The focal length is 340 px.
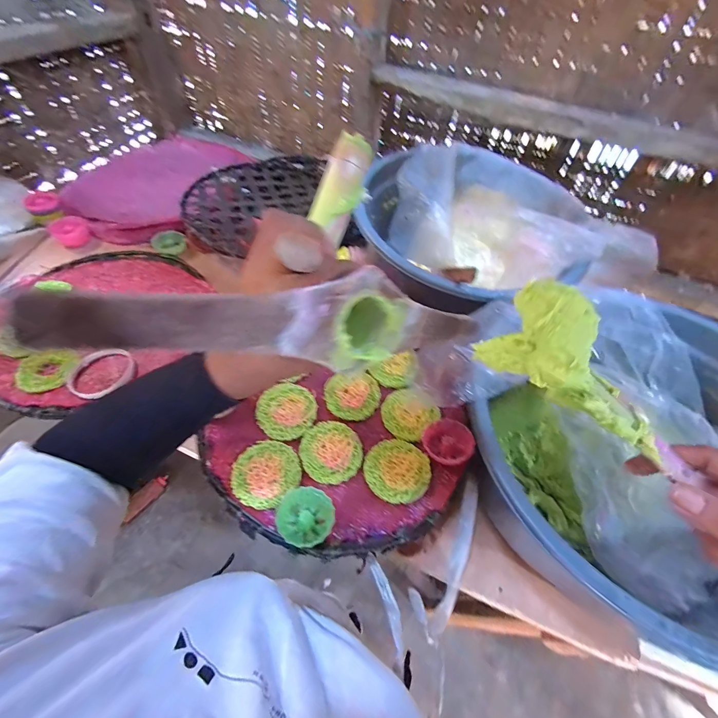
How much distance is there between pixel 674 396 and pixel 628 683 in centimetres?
118.8

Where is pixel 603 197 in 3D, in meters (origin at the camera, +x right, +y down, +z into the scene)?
(0.586, -0.386, 0.818)

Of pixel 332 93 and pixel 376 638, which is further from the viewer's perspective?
pixel 376 638

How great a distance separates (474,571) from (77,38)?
146.3 centimetres

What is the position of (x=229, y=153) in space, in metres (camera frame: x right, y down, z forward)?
(-0.377, -0.600, 0.995)

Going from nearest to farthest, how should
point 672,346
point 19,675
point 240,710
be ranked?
point 19,675 → point 240,710 → point 672,346

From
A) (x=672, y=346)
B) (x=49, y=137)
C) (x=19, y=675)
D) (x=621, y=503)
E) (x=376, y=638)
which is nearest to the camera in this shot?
(x=19, y=675)

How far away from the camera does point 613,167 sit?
77.4 cm

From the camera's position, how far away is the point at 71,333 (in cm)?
11.8

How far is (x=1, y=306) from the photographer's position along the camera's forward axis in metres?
0.59

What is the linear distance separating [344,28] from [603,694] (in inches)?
79.05

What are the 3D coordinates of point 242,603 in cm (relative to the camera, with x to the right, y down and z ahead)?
(-9.7, 20.4, 28.5)

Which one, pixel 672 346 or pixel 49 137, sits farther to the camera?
pixel 49 137

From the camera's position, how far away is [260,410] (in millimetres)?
467

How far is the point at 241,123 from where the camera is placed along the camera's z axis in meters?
1.11

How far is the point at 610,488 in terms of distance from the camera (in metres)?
0.42

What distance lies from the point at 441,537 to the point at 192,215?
75.6cm

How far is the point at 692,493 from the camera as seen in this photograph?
188 millimetres

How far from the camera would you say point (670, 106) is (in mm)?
692

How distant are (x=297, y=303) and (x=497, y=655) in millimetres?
1399

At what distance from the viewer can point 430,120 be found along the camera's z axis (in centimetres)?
90.4

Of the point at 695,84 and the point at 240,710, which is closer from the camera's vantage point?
the point at 240,710

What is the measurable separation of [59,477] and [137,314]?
0.22 meters
